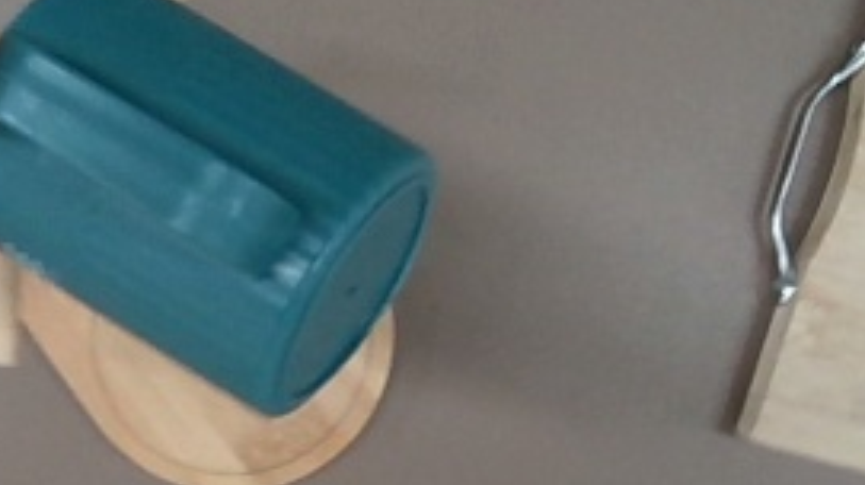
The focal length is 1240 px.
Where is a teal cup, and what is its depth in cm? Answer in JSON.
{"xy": [205, 196], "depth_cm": 26.5}
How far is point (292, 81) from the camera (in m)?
0.29
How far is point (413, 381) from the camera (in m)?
0.55
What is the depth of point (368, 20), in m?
0.52
